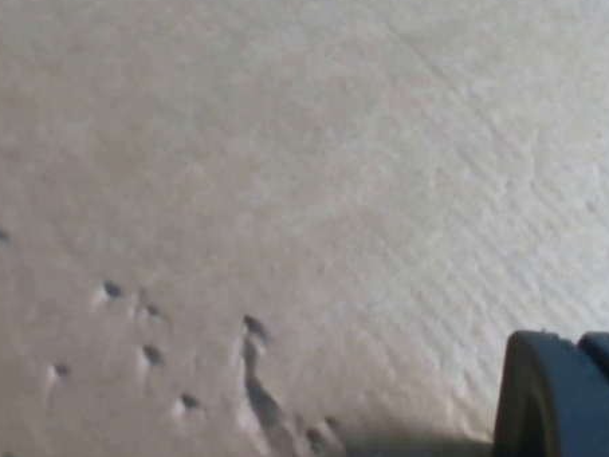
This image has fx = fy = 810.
Nearer to camera: the spot at 586,64, or the spot at 99,11?
(A) the spot at 99,11
(B) the spot at 586,64
A
Give me the direct distance from the spot at 562,170 to the spot at 98,320.
(A) 0.053 metres
(B) 0.094 metres
B
I'm wondering how far the spot at 99,11 is from the spot at 586,64.
(A) 0.250 metres
(B) 0.105 metres
(C) 0.068 metres
(D) 0.162 metres
B
Has the spot at 196,207 got more than 0.05 metres of space between it and the camera?
(A) Yes
(B) No
A
